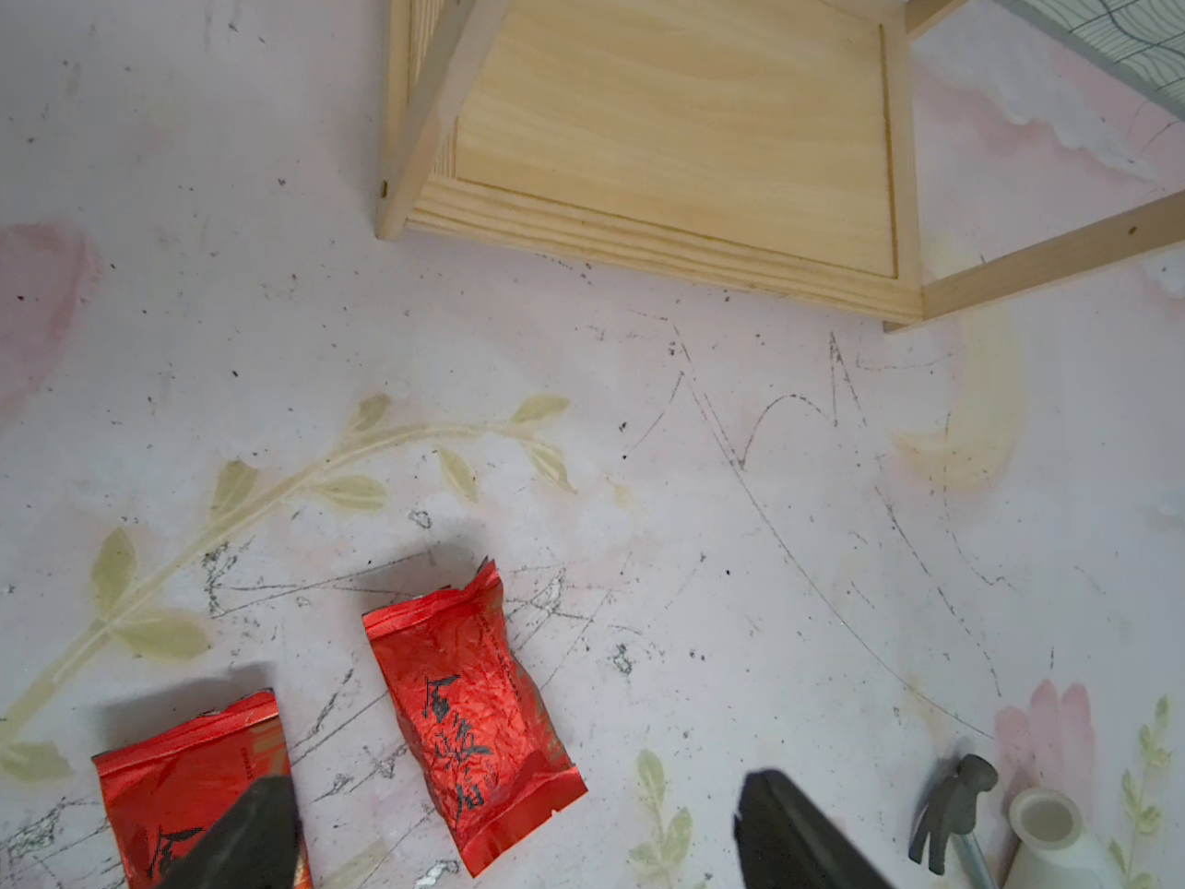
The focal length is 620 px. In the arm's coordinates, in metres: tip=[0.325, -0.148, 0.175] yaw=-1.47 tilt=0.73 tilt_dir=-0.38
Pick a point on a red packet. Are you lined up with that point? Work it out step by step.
Red packet: at (503, 777)
Where the gripper would land if it went straight down: (362, 664)
Gap right in the image ≈ 0.048 m
Gap up in the image ≈ -0.038 m
Image right, in the arm's axes = (cos(yaw), sin(yaw)) = (cos(-1.47), sin(-1.47)) = (0.101, -0.995)
Image up, in the arm's axes = (-sin(yaw), cos(yaw)) = (0.995, 0.101)
Move = gap right × image right + gap up × image up = 0.048 × (0.101, -0.995) + (-0.038) × (0.995, 0.101) = (-0.033, -0.052) m
Goal = tip + move = (0.325, -0.148) + (-0.033, -0.052) = (0.292, -0.200) m
Length of the move = √((-0.033)² + (-0.052)²) = 0.062 m
Lined up (within 0.02 m)? 0.062 ≥ 0.02, so no
